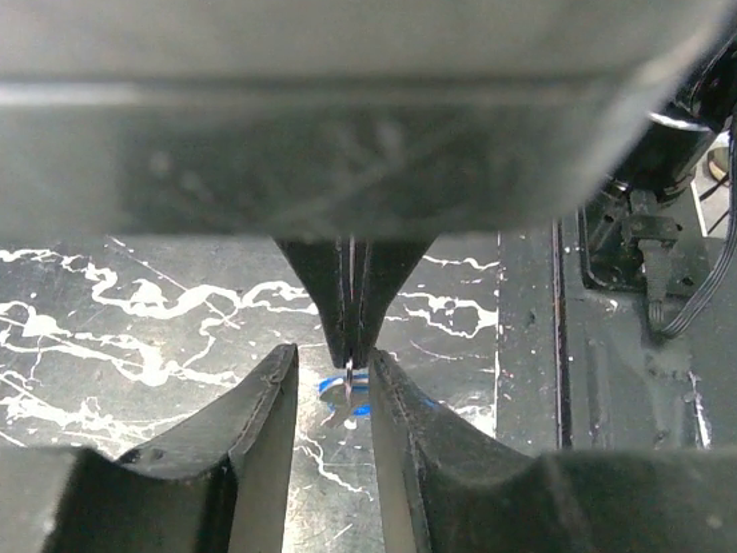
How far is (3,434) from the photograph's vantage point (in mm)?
249

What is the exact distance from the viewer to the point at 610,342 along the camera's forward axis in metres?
0.292

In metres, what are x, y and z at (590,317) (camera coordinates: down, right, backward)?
(0.023, 0.125, -0.301)

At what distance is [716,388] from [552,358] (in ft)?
0.265

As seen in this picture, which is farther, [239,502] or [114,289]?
[114,289]

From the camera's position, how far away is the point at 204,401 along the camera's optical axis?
0.262m

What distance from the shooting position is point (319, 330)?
0.943 feet

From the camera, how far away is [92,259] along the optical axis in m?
0.309

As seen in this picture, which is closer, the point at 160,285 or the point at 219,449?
the point at 219,449

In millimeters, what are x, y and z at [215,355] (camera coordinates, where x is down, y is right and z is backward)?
(43, -82, -276)

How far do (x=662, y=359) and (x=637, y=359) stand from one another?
0.013 metres

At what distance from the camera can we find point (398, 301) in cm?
29.9

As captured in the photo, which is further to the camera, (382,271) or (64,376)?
(64,376)

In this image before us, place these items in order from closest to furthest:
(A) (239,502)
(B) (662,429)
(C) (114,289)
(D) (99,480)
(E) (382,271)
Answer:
(D) (99,480)
(A) (239,502)
(E) (382,271)
(B) (662,429)
(C) (114,289)

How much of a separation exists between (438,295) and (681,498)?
27.0 cm

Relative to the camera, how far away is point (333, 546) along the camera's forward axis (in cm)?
22.7

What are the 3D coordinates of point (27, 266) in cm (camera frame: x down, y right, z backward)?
(-0.6, -20.8, -30.6)

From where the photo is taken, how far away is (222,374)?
0.889 feet

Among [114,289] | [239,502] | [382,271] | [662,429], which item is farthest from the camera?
[114,289]

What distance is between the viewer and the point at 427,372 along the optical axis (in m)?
0.276

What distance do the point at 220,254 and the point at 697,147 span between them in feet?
0.926

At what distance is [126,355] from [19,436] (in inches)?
2.50

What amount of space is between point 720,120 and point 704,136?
1.6cm
